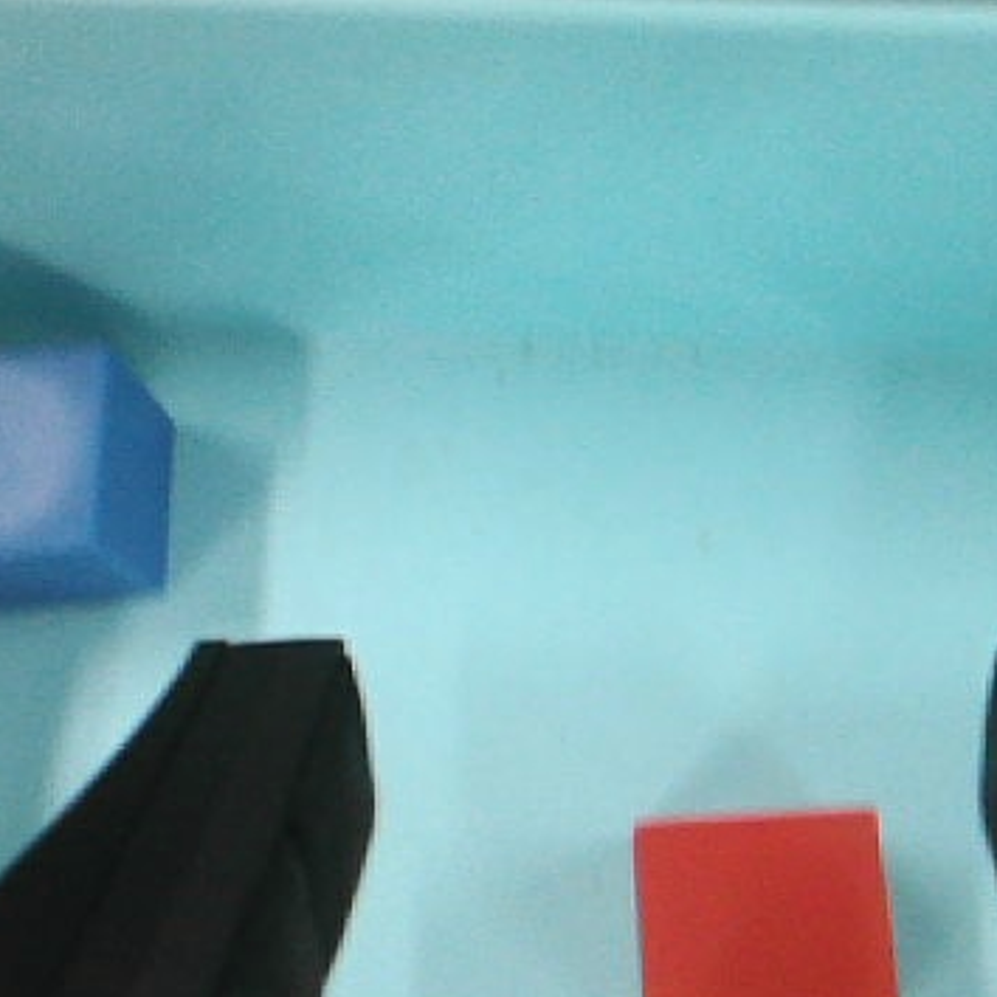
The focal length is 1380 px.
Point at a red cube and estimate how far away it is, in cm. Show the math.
Location: (767, 922)
Opposite edges: (643, 952), (890, 938)
Span in pixels = √((890 - 643)² + (952 - 938)²) = 247 px
True span ≈ 3.4 cm
Depth = focal length · true span / span in pixels = 1380 · 3.4 / 247 = 19.0 cm
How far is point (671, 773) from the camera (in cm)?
23.7
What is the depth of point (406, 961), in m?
0.23
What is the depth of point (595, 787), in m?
0.24
